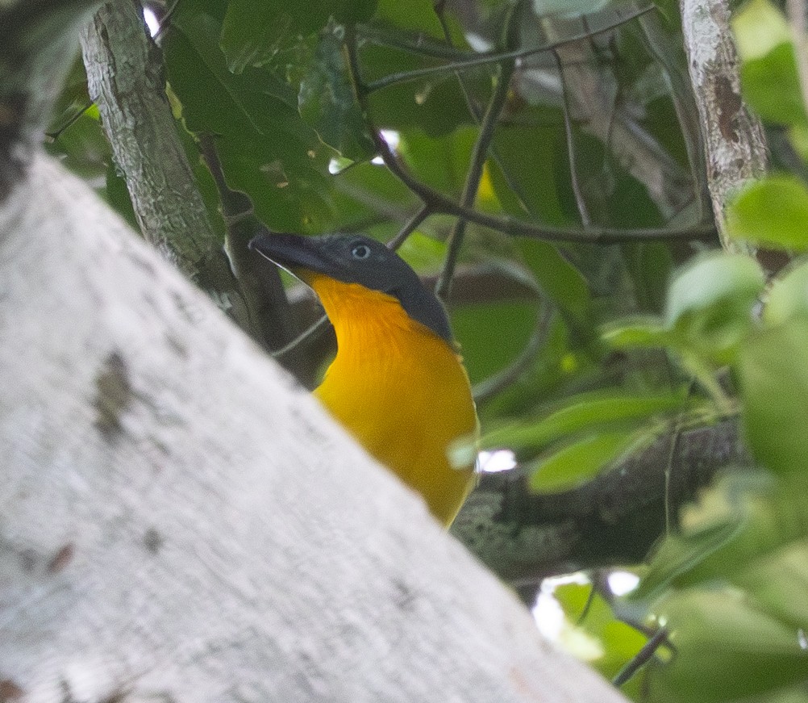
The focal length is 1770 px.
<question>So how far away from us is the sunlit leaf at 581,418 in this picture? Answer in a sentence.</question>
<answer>Measured from the camera, the sunlit leaf at 581,418 is 50.2 centimeters away.</answer>
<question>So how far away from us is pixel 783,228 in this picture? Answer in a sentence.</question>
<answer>Measured from the camera, pixel 783,228 is 48.7 centimeters away.</answer>
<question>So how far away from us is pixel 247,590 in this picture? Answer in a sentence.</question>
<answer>Measured from the camera, pixel 247,590 is 52.3 centimeters away.</answer>
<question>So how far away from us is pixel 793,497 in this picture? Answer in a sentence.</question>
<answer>Measured from the camera, pixel 793,497 is 47.6 centimeters away.</answer>
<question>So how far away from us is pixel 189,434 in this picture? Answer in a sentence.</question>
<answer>Measured from the camera, pixel 189,434 is 51.9 centimeters away.</answer>
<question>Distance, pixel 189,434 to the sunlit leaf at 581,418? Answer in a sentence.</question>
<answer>Measured point to point, pixel 189,434 and the sunlit leaf at 581,418 are 11.5 centimeters apart.</answer>
